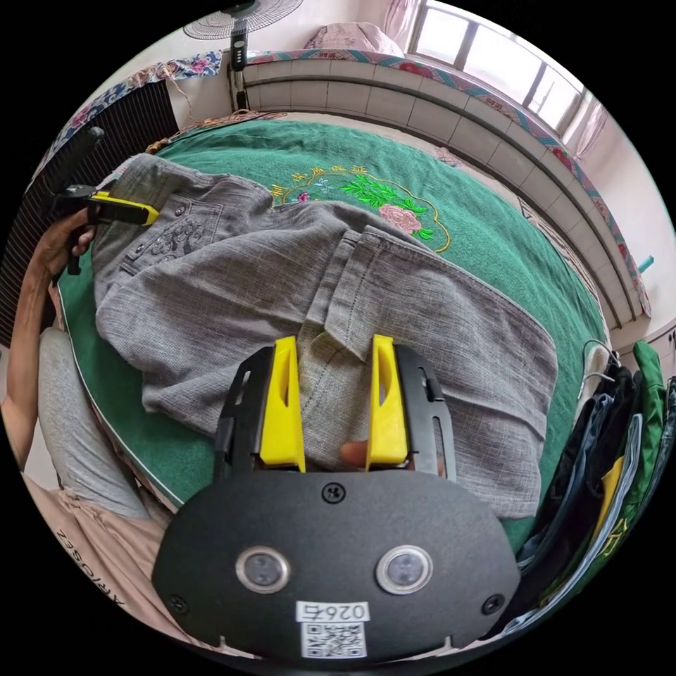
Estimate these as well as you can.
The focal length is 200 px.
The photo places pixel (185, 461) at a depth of 172 mm.
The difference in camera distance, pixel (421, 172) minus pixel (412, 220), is 57 mm.
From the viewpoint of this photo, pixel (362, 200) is 320 mm away.
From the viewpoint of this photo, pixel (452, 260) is 289 mm away.
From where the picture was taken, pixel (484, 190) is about 393 mm away.
